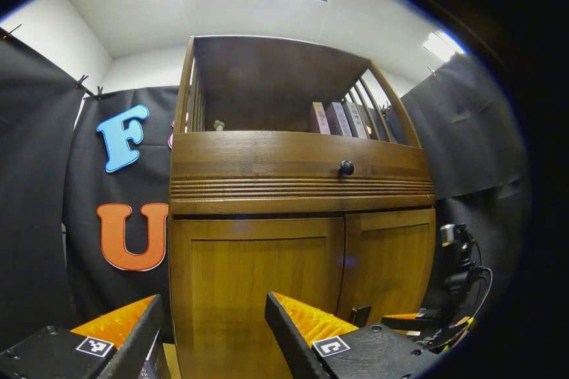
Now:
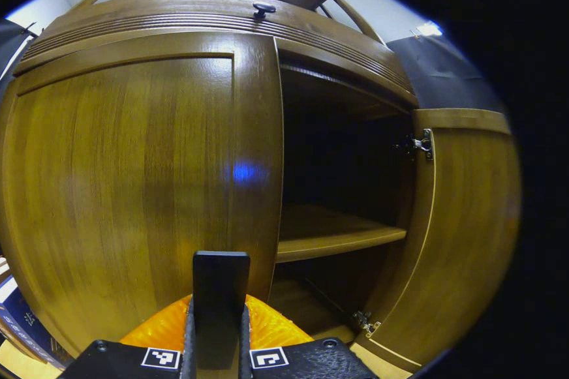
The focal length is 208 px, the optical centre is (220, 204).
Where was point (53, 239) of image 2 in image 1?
[225, 330]
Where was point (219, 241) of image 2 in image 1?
hidden
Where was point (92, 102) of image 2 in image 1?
[261, 262]
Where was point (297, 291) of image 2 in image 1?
hidden
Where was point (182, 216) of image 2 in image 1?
hidden
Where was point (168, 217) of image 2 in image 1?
hidden
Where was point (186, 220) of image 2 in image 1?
hidden
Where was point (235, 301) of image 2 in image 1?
moved
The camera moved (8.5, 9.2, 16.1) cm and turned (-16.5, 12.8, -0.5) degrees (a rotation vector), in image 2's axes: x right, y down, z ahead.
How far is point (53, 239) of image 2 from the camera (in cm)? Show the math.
In image 1: (225, 330)
Lens distortion: too large to triangulate
Depth ≈ 13.3 cm
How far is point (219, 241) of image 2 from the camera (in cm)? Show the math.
In image 1: hidden, so can't triangulate
Depth ≈ 13.9 cm
